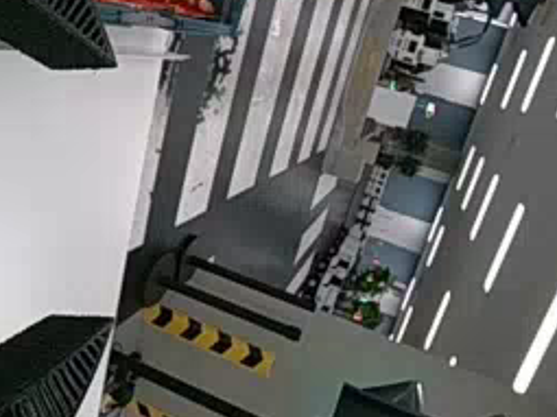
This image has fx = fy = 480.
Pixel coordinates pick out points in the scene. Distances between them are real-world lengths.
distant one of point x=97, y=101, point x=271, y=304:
Point x=271, y=304.
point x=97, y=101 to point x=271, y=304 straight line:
9.5ft.
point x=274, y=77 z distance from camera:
11.3ft.
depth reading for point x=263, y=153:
12.8ft.
